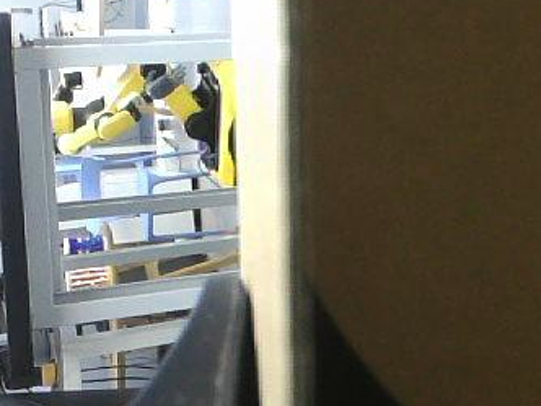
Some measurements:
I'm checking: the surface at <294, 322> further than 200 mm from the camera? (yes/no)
No
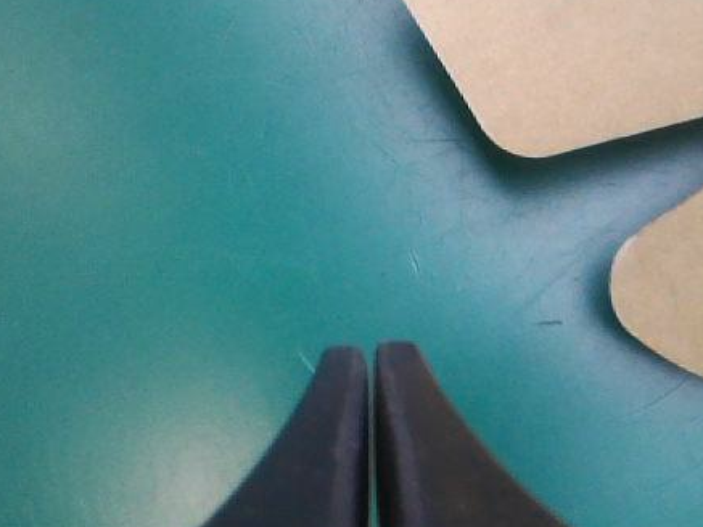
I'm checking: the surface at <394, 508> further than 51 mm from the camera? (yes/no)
Yes
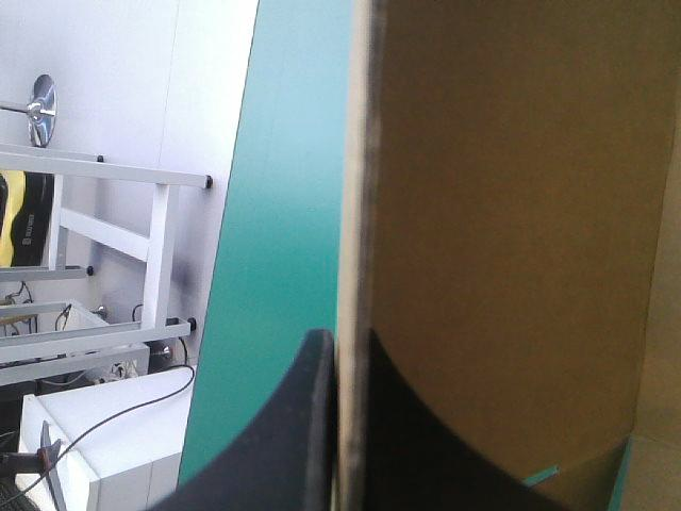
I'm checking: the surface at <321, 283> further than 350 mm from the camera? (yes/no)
Yes
